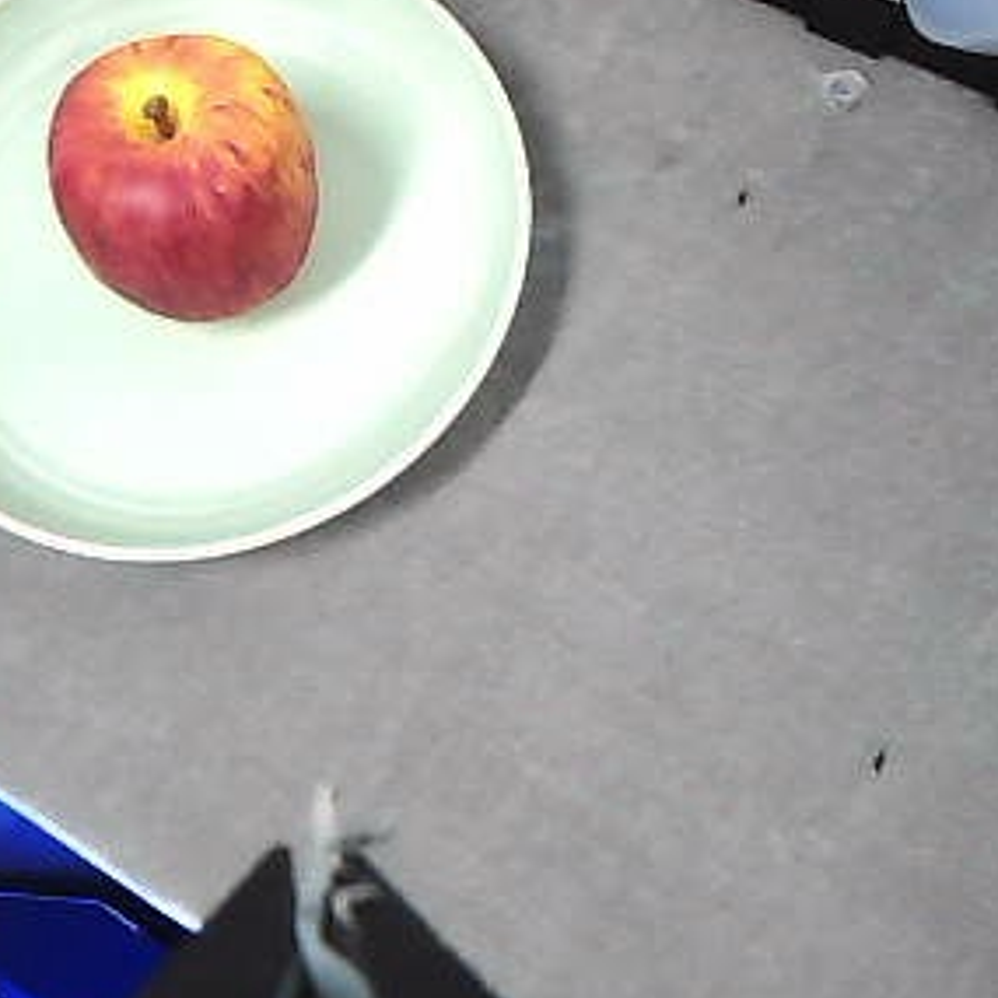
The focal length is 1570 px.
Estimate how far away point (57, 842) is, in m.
0.450
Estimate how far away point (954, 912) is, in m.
0.393
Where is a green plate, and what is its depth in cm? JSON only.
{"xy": [362, 344], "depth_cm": 45.2}
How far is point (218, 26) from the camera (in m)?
0.484
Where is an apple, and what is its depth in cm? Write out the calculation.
Position in the image: (180, 176)
Endpoints: (157, 37), (213, 319)
Apparent span = √((213 − 157)² + (319 − 37)²) = 288 px
Actual span ≈ 7.4 cm
Distance from the camera = focal length × actual span ÷ apparent span = 1570 × 7.4 ÷ 288 = 40.3 cm
